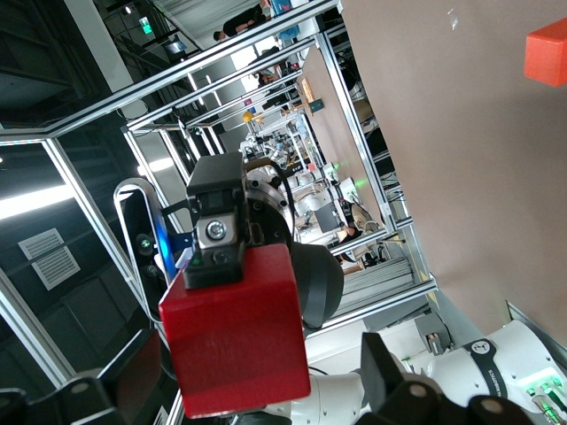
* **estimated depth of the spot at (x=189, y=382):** 13.9 cm
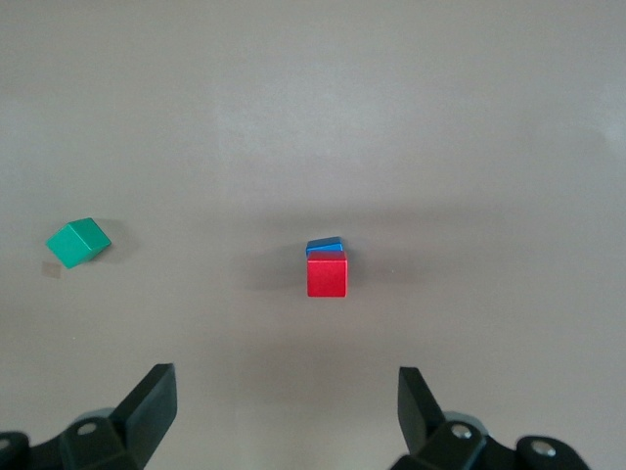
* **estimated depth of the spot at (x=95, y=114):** 53.5 cm
